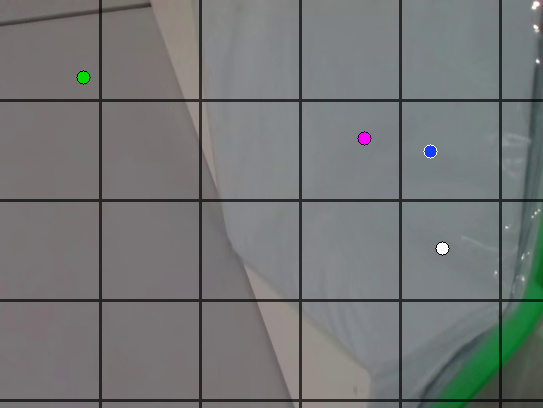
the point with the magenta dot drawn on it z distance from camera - 8 inches
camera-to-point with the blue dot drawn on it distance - 6 inches
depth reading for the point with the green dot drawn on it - 14 inches
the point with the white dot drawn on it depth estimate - 7 inches
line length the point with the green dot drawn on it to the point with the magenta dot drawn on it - 9 inches
